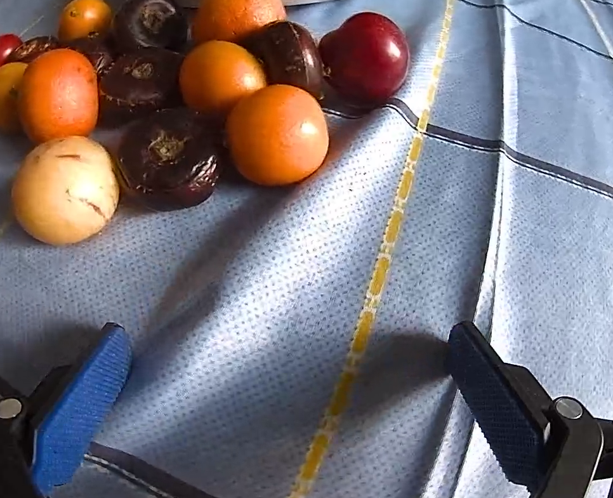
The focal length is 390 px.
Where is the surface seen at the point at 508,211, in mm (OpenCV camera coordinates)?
(85, -14, 149)

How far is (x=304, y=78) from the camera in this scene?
0.15m

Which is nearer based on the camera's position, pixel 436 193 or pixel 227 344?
pixel 227 344

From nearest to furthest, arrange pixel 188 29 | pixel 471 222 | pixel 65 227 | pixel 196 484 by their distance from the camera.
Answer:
pixel 196 484, pixel 65 227, pixel 471 222, pixel 188 29

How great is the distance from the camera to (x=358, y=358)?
0.12 metres

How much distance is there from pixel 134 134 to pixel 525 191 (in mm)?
167

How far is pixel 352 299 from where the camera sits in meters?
0.13

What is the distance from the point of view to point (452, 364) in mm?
111

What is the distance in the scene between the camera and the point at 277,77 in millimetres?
147

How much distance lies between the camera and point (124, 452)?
9.8 cm

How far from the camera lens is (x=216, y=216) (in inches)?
5.67

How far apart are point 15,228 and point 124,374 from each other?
0.302ft

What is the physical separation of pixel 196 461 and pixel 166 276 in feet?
0.21

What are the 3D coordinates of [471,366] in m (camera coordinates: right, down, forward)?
(0.046, 0.033, 0.099)

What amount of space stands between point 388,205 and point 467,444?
0.298 ft

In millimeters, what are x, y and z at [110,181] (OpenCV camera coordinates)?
(-72, -24, 129)

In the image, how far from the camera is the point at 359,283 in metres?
0.13

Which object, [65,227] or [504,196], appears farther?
[504,196]

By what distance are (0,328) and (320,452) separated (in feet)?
0.41

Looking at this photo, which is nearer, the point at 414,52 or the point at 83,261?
the point at 83,261

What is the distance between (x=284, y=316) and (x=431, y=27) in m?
0.21

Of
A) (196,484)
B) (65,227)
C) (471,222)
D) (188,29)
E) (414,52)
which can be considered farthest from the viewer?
(414,52)

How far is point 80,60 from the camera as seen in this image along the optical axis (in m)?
0.14
